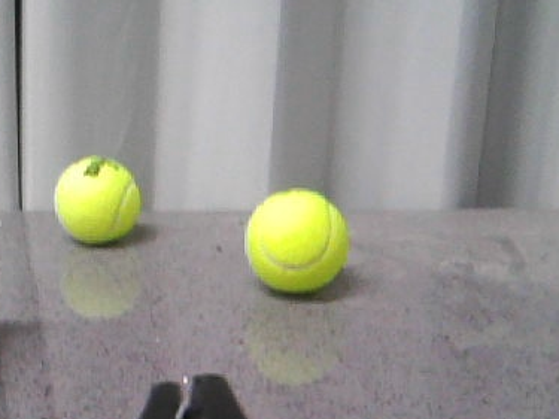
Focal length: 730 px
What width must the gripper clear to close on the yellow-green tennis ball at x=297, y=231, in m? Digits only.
0.066
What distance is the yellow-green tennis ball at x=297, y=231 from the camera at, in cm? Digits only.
45.1
